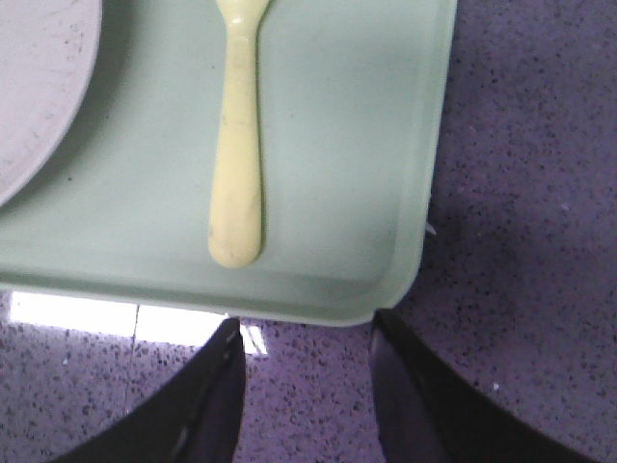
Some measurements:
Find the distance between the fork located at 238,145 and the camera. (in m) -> In this image, the depth of the fork located at 238,145 is roughly 0.203 meters.
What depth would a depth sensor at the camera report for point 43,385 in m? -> Point 43,385 appears at a camera distance of 0.204 meters.
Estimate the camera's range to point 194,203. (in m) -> The estimated depth of point 194,203 from the camera is 0.206 meters.
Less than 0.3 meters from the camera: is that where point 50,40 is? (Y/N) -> Y
